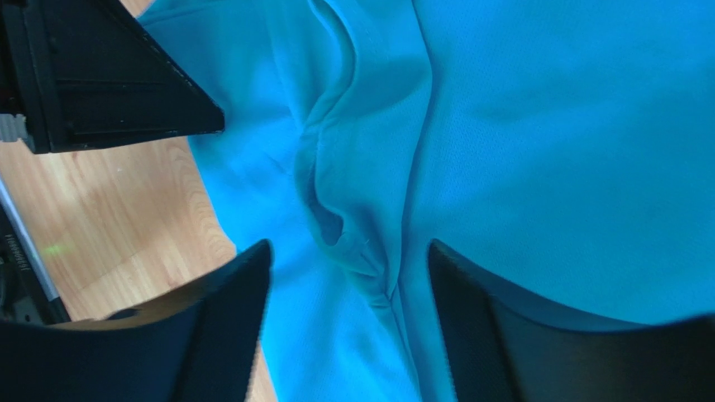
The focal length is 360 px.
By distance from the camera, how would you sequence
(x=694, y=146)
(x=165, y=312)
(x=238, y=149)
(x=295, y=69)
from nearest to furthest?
(x=165, y=312)
(x=694, y=146)
(x=295, y=69)
(x=238, y=149)

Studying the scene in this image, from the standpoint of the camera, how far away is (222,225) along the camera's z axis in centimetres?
22.2

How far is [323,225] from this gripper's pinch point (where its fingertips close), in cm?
4.7

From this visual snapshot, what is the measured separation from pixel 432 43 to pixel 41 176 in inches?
12.20

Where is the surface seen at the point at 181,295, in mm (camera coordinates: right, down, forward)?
(-42, 23, 87)

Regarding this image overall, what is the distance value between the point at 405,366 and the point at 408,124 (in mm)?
125

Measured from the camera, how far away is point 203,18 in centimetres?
21.0

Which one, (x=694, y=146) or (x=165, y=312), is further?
(x=694, y=146)

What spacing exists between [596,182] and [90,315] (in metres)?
0.35

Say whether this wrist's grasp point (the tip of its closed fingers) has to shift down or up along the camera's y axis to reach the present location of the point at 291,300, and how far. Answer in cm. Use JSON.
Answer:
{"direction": "down", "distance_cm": 4.1}

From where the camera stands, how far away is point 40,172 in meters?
0.28

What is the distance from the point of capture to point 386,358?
19.4 centimetres

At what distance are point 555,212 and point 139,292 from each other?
26.8cm

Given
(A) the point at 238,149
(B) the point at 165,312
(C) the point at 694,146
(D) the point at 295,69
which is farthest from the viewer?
(A) the point at 238,149

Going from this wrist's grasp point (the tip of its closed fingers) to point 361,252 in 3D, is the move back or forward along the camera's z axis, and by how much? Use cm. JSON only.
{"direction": "forward", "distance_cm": 3.9}

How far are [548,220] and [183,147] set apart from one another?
0.21 meters

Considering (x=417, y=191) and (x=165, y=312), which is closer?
(x=165, y=312)

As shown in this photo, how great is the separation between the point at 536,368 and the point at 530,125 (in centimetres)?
12.4

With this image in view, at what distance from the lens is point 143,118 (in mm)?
162

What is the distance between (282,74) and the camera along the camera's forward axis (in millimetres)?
190

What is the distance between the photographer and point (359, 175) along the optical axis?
0.612ft

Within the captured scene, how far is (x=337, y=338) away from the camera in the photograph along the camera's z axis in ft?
0.67

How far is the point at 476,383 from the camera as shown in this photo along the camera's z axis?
90mm

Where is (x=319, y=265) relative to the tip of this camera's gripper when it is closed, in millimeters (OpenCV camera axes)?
(-18, 19, 51)

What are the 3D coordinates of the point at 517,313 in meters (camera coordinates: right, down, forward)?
(0.033, 0.023, 0.072)

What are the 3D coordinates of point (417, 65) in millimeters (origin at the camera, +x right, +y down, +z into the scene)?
(31, -64, 171)

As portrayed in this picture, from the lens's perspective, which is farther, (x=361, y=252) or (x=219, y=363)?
(x=361, y=252)
